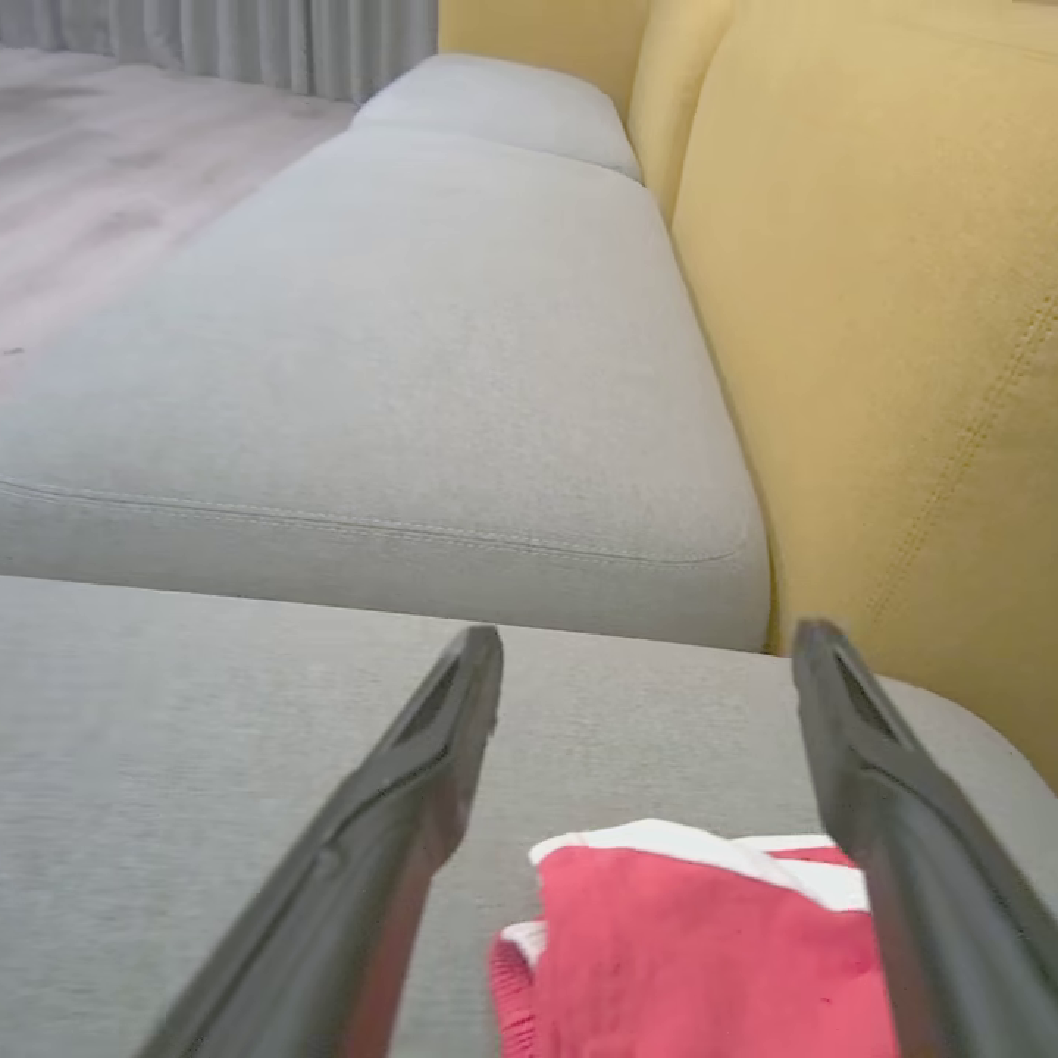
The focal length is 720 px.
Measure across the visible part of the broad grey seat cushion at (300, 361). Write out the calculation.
Actual span ~ 51.9 cm
Edge pixels: (61, 337), (723, 405)
Span in pixels = sqrt((723 - 61)**2 + (405 - 337)**2) = 665 px
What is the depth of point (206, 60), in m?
2.80
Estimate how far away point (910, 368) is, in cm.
42.9
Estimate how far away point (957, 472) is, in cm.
40.8
